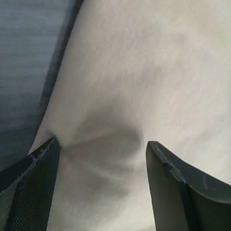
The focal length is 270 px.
Question: How long is a straight line from the fingertips to the tan cloth seen at (162, 85)?
Answer: About 5.7 centimeters.

